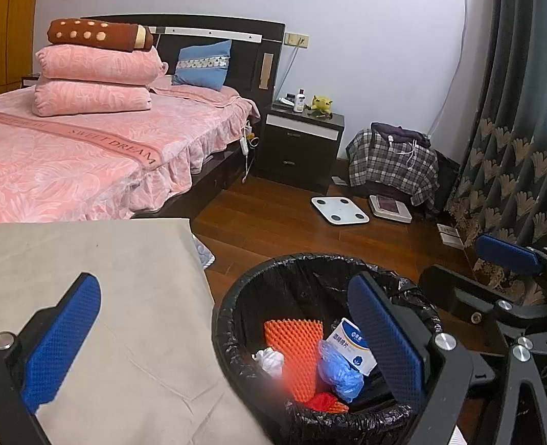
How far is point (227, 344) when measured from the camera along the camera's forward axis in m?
0.357

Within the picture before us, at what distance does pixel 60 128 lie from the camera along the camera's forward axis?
1.027 m

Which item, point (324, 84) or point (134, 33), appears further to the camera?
point (324, 84)

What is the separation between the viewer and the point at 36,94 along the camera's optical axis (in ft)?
3.547

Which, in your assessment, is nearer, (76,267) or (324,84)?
(76,267)

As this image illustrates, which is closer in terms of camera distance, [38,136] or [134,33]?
[38,136]

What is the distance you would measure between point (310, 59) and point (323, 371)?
81.05 inches

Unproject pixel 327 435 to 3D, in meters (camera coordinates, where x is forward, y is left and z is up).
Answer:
(0.269, -0.064, -0.220)

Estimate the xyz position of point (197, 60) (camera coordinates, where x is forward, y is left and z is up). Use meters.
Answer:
(1.904, 0.499, 1.106)

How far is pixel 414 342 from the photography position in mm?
79

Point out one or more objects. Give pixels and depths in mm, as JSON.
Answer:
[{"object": "beige-covered table", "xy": [28, 281], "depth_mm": 361}, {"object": "orange spiky sheet", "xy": [292, 337], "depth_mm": 483}, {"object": "blue plastic glove", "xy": [340, 373], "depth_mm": 437}, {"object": "black trash bin", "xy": [253, 296], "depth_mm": 474}, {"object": "dark nightstand", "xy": [299, 143], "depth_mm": 1898}, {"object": "pink bed", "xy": [44, 153], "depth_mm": 817}]

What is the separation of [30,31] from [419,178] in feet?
13.219

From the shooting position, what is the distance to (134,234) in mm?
529

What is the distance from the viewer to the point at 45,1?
204.9 centimetres

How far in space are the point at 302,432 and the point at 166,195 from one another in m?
0.990

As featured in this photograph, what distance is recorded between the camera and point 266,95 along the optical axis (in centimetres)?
209.0

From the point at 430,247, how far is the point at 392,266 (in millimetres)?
418

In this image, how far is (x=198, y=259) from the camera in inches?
21.21
